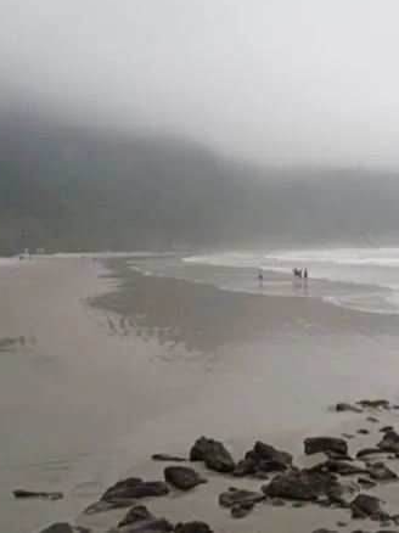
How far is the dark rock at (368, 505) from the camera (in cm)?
648.4
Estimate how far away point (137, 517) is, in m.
6.21
